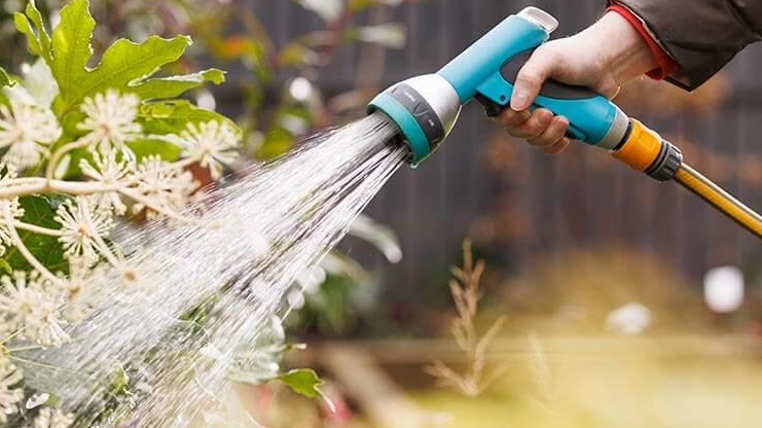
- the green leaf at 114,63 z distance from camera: 4 feet.
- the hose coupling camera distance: 4 feet.
